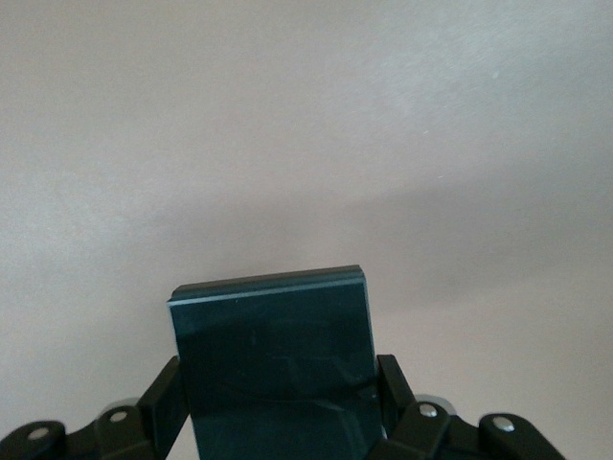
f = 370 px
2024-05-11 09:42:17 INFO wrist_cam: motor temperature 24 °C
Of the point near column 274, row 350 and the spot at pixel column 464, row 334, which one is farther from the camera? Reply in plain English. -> It's the spot at pixel column 464, row 334.
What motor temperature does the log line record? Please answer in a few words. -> 24 °C
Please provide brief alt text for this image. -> Dark rectangular object between black gripper fingers
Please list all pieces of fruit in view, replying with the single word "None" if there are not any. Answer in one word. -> None
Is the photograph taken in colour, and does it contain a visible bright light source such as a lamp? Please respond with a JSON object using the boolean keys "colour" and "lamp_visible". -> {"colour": true, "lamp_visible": false}
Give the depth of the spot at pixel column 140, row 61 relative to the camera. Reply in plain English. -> Roughly 24.9cm from the viewpoint.
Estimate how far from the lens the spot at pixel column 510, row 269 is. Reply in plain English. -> I'd say 27.5cm.
